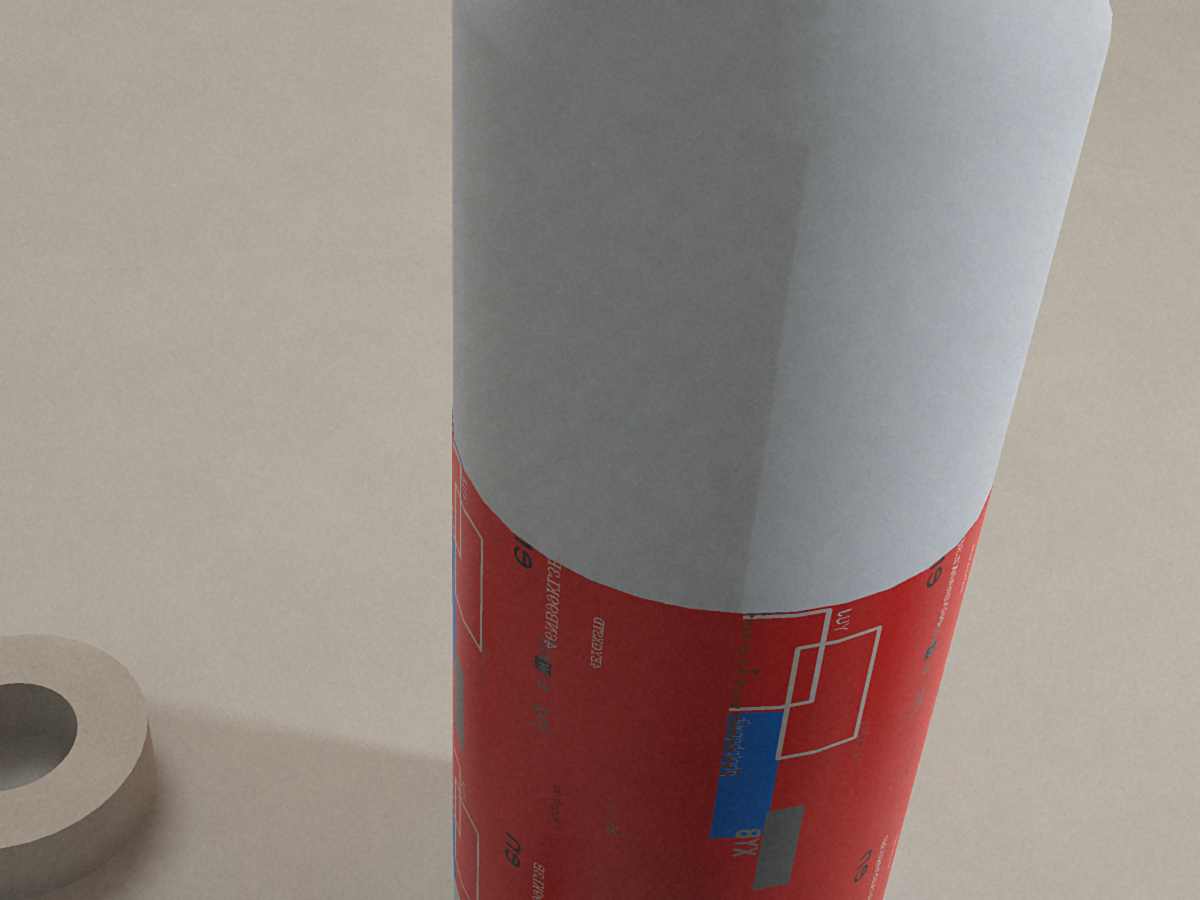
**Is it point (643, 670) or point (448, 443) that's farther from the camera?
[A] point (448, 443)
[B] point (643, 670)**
A

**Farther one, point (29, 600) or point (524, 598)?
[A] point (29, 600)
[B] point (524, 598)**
A

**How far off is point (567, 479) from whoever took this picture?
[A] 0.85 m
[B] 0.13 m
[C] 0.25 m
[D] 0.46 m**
C

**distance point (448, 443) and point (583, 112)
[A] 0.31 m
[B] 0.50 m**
A

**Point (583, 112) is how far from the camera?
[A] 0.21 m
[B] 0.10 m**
A

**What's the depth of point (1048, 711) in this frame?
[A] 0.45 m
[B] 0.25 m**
A

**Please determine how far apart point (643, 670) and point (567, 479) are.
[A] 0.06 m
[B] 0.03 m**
B

